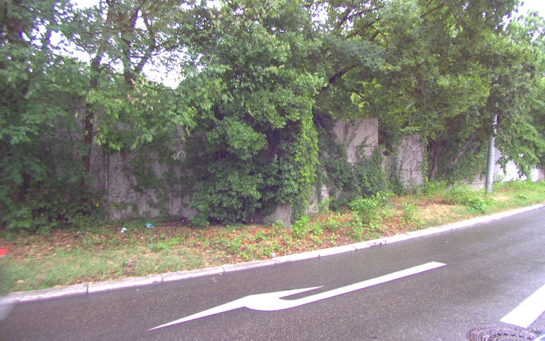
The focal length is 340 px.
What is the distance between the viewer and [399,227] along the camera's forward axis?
8967mm

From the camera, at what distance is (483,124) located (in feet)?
57.2

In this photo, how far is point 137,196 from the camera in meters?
9.23

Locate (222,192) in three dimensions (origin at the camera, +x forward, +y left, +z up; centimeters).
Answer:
(790, 117, -49)

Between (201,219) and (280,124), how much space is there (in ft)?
9.57

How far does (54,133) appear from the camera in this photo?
7.00 m

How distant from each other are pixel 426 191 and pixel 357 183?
5.82 metres

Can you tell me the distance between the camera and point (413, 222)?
9.44 metres

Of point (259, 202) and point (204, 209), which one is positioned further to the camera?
point (259, 202)

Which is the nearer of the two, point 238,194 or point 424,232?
point 238,194

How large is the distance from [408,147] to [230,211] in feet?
34.2

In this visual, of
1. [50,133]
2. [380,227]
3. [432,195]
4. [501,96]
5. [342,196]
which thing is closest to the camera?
[50,133]

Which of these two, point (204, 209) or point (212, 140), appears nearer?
point (212, 140)

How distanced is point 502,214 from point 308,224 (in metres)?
7.79

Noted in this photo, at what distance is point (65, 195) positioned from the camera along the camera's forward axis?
322 inches

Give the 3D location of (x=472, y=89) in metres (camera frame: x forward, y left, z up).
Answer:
(10.22, -6.12, 2.39)

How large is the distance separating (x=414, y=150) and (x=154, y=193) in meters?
11.7

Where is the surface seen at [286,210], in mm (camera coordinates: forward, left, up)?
(8445, -361, -956)

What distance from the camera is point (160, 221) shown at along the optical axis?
8.36 meters

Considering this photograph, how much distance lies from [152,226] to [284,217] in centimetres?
322

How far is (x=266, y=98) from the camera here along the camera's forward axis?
23.0ft

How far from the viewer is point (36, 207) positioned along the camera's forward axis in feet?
23.1

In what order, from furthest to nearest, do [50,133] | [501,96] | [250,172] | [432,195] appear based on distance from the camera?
[501,96] > [432,195] > [250,172] > [50,133]
